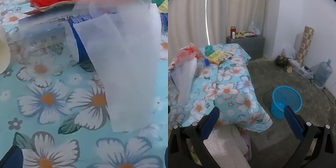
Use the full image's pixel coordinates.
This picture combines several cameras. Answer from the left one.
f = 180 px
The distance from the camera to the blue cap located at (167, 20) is 0.258 m.
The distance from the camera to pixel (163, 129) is 0.179 m.
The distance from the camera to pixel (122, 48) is 0.207 m.
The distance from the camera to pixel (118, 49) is 0.208 m.
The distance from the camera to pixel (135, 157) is 0.160 m.
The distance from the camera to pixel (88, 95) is 0.218 m.
